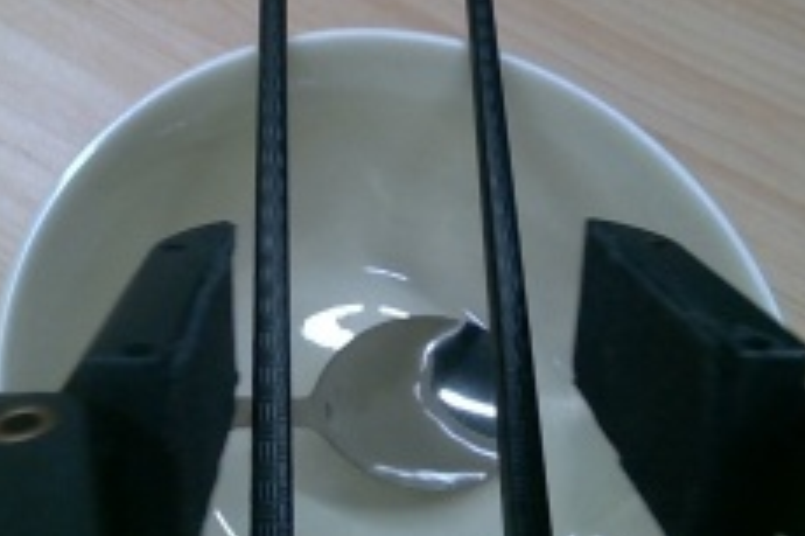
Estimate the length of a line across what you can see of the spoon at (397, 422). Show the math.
True size ≈ 3.2 cm
Edge pixels: (397, 317), (397, 481)
Size in the image = 481 - 317 = 164 px
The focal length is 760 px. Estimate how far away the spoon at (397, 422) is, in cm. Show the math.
Distance = focal length * true size / size in the image = 760 * 3.2 / 164 = 14.8 cm
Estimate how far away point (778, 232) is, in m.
0.221
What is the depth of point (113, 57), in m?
0.217
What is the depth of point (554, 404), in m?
0.162
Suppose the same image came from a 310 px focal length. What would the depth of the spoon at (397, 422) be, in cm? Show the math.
Distance = focal length * true size / size in the image = 310 * 3.2 / 164 = 6.0 cm
